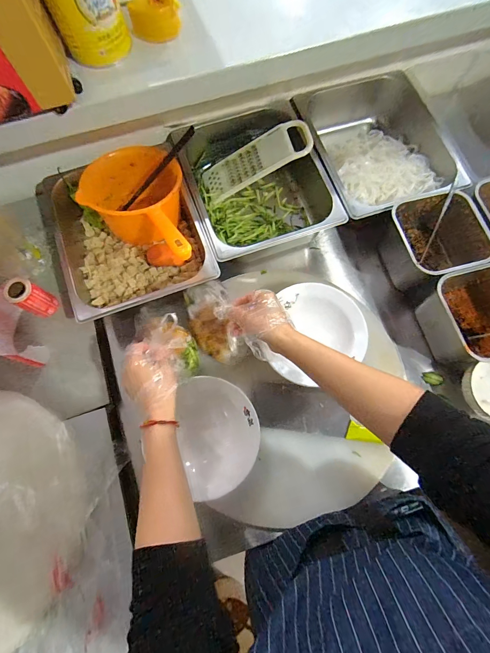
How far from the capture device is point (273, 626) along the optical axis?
10.79 inches

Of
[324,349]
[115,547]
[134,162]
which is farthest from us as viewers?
[134,162]

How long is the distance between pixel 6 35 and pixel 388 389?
60.7 cm

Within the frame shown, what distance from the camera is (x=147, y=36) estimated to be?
501 millimetres

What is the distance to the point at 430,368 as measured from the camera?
607 mm

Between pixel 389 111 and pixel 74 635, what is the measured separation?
1.149 m

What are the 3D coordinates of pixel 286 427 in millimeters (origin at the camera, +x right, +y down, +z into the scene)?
(76, 185, 566)

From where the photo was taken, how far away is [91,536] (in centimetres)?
44.2

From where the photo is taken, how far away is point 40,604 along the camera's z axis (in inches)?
17.86

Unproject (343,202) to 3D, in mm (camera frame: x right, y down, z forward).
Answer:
(189, -237, 592)

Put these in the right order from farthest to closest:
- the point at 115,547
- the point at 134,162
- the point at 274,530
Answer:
the point at 134,162
the point at 274,530
the point at 115,547

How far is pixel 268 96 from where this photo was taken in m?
0.657

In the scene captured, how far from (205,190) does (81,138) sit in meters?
0.257

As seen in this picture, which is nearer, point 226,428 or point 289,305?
point 226,428

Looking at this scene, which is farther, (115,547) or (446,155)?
(446,155)

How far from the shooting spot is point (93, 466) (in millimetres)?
484

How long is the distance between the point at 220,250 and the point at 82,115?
14.27 inches

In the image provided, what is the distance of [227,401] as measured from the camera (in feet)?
1.809

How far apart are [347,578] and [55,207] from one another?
0.756 meters

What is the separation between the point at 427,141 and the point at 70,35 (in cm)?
70.5

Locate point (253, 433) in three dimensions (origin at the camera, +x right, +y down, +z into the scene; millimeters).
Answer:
(14, 179, 518)

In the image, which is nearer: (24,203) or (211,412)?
(211,412)

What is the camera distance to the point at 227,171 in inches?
27.03
